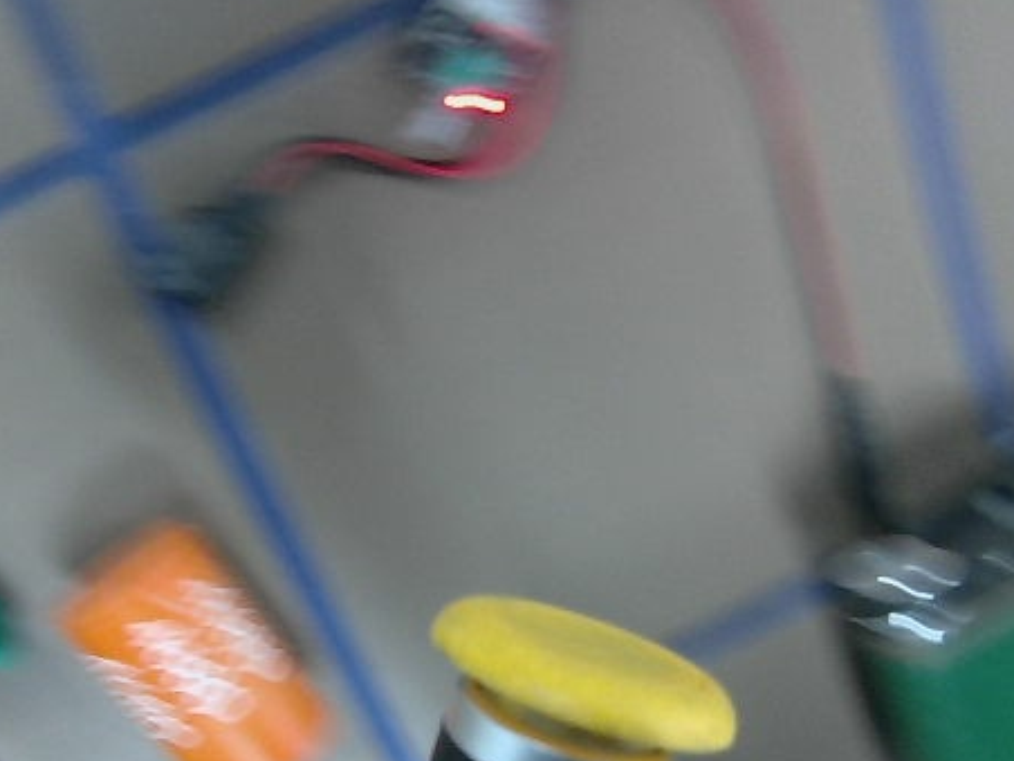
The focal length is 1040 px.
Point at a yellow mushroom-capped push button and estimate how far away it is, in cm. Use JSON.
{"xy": [568, 667], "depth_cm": 12.2}
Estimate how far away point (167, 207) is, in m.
0.320
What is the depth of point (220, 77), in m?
0.314
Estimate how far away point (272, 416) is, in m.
0.343
